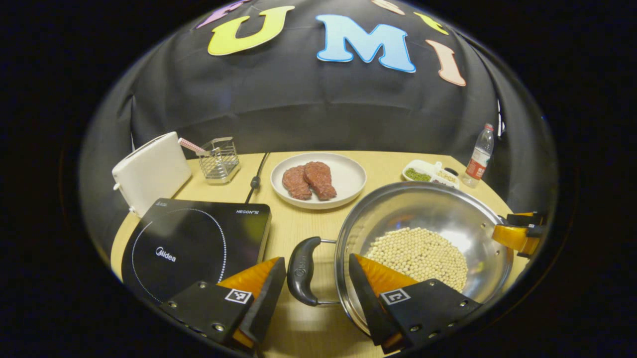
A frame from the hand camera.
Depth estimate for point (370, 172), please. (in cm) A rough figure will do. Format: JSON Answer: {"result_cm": 41}
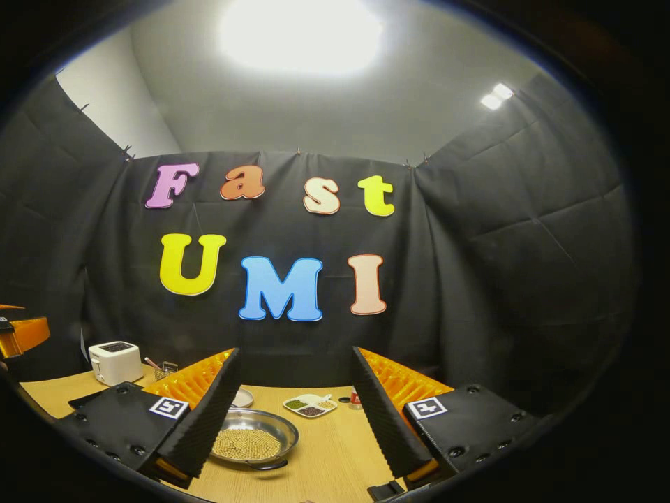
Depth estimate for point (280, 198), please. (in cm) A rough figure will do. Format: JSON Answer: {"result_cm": 108}
